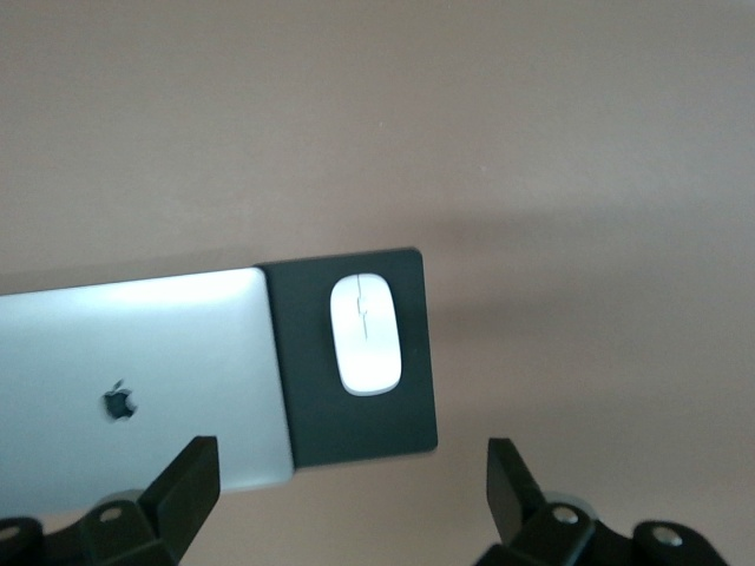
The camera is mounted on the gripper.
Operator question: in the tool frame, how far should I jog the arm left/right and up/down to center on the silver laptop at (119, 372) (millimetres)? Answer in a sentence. The in-plane displacement from the gripper axis to the silver laptop at (119, 372) amounts to 229 mm left and 36 mm down.
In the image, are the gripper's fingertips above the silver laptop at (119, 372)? No.
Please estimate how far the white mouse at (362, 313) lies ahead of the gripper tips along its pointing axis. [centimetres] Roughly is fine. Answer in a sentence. Along the gripper's pointing direction, the white mouse at (362, 313) lies ahead of the fingertips by 26 cm.
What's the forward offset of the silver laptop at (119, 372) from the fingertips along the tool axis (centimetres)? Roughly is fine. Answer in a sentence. Moving straight along its axis, the tool tip reaches the level of the silver laptop at (119, 372) after 25 cm.
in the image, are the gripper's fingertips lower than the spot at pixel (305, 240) Yes.
